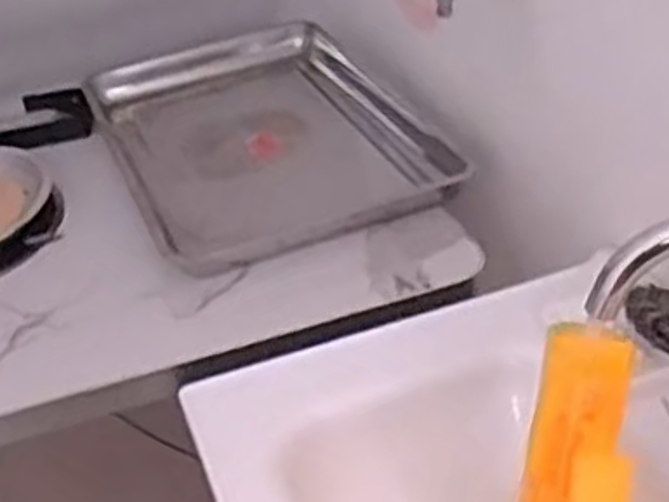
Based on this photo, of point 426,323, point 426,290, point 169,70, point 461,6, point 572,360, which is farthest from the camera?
point 169,70

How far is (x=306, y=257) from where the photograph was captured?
114.0cm

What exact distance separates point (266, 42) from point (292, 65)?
0.105 m

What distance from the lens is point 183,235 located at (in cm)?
117.9

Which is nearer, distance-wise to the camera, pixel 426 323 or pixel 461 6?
pixel 426 323

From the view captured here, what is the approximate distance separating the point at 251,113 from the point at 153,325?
51.4 cm

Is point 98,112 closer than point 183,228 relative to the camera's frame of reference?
No

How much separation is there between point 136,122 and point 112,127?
8.3 centimetres

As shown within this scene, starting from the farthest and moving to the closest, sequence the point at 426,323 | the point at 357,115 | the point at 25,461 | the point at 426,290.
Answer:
1. the point at 25,461
2. the point at 357,115
3. the point at 426,290
4. the point at 426,323

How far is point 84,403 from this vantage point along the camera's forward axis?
1026 mm

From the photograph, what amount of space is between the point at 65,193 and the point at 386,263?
444 millimetres

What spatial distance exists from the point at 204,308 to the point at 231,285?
0.050 m

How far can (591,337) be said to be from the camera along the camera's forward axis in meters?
0.708

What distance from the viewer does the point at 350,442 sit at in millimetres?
943

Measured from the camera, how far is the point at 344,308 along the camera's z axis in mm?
1065

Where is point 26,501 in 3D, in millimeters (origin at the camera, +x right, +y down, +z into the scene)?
(-559, 455, 1775)

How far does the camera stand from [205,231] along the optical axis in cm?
119.0

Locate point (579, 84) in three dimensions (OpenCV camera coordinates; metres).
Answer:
(0.269, -0.184, 1.101)

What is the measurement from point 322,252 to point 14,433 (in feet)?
1.286

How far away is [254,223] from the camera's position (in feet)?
3.957

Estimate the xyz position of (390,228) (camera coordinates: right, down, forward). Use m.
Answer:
(0.066, -0.027, 1.186)

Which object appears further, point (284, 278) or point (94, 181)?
point (94, 181)

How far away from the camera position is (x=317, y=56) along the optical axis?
1566 millimetres
